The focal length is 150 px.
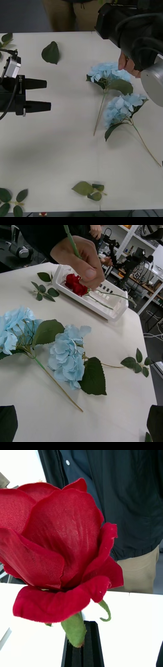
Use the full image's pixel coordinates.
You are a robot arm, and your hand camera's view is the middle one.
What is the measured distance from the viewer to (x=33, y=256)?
275.0 centimetres

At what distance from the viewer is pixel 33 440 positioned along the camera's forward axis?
252 mm

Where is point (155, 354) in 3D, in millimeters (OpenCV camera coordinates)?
(1340, 380, 2646)

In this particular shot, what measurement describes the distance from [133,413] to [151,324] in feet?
12.23

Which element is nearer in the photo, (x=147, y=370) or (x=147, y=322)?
(x=147, y=370)

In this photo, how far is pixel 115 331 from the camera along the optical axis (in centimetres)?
70.9

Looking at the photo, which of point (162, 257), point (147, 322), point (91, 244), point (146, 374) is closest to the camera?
point (91, 244)

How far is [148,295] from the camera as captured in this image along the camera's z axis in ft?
16.53

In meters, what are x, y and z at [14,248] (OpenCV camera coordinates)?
(-0.946, -1.197, 2.101)

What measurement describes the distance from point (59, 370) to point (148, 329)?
11.089 ft

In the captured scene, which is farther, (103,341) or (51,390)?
(103,341)

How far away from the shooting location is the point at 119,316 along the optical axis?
70.2 cm

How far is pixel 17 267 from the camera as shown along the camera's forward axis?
80.80 inches

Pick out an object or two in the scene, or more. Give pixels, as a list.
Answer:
- thin green stem [68, 232]

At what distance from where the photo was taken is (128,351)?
625 millimetres

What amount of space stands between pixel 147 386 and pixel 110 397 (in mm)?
187

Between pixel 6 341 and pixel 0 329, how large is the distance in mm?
30

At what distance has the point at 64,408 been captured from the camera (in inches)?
12.59
